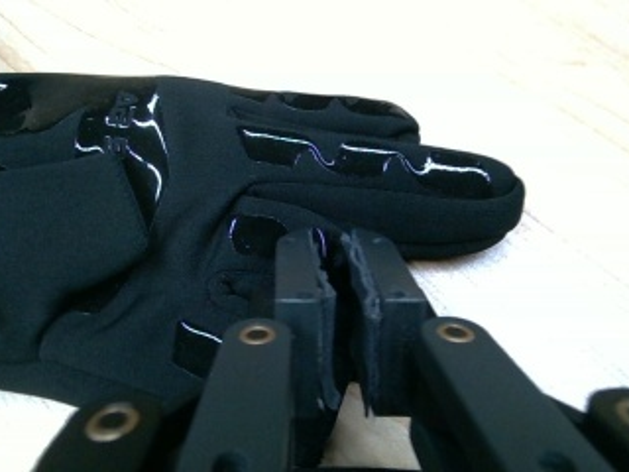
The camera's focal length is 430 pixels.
deeper of the surface at (242, 354) and the black glove at (177, 197): black glove at (177, 197)
deeper of the surface at (193, 219) and the surface at (559, 177): surface at (559, 177)
the surface at (228, 164) camera depth (centimetres): 9.4
camera-to-surface at (183, 142) distance (centimetres): 9.6
camera depth of the surface at (248, 172) (centimetres): 9.3
the surface at (559, 177) distance from the black glove at (177, 197) (centimetres): 10.7
the surface at (266, 103) distance to camera (centimetres): 10.1
